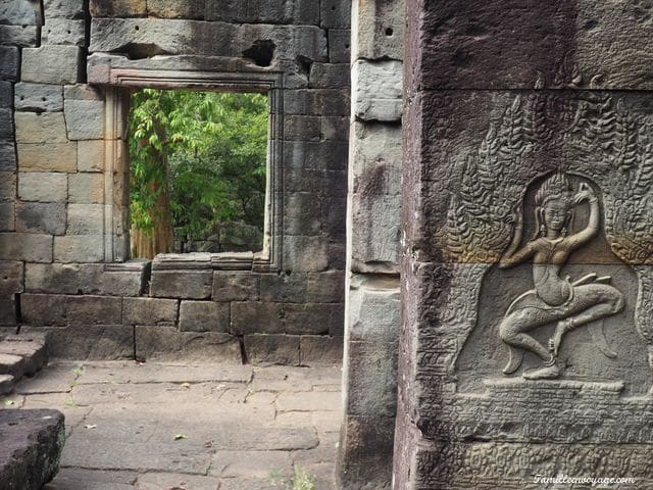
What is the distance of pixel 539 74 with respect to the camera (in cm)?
280

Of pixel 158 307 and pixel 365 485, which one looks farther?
pixel 158 307

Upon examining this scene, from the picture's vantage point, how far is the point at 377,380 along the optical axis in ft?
14.6

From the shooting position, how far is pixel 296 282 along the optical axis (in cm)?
807

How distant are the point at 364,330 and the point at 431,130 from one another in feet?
6.08

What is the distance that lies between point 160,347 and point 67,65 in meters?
2.90

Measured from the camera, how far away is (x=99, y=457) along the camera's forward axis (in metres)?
5.02

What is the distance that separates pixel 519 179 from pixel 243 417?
12.8 ft

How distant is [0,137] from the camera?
7.88 meters

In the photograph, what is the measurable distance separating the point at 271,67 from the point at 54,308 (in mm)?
3210

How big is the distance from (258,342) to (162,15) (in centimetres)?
333

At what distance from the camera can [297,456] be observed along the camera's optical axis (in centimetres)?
517

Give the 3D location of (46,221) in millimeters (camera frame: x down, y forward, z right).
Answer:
(-236, 7926, -2762)

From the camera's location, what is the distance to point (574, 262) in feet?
9.61

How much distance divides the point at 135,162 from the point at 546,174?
9.33 meters

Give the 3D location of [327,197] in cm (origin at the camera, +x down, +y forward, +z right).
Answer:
(-47, 802, 1)

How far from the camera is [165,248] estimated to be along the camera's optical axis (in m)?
12.3

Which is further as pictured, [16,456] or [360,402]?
[360,402]

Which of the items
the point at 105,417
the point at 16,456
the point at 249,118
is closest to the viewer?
the point at 16,456

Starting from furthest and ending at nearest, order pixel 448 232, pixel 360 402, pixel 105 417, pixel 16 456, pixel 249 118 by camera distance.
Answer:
pixel 249 118
pixel 105 417
pixel 360 402
pixel 16 456
pixel 448 232

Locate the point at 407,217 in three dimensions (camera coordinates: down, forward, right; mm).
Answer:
(-103, 3068, 310)

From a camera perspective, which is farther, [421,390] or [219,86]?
[219,86]

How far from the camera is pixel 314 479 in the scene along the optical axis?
15.5 feet
